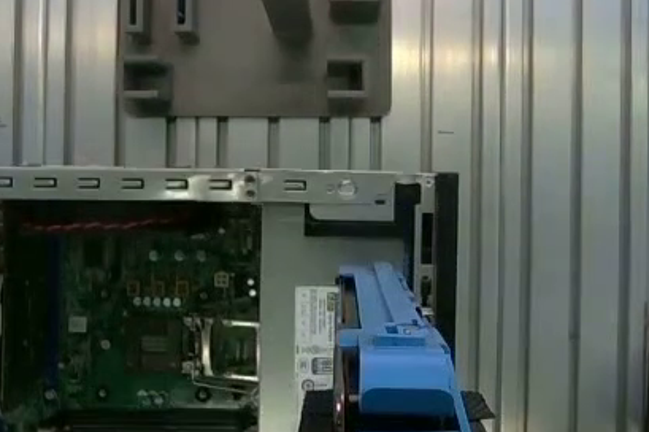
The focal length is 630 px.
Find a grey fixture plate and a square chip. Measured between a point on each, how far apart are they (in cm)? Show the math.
Grey fixture plate: at (230, 26), depth ≈ 48.4 cm
Square chip: at (153, 335), depth ≈ 47.0 cm
Offset across the image ≈ 24.2 cm
Depth offset = 48.4 − 47.0 = 1.4 cm
Distance = √(offset across the image² + depth offset²) = √(24.2² + 1.4²) = 24.2 cm
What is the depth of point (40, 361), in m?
0.445
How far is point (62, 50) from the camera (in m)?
0.487
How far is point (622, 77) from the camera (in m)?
0.500
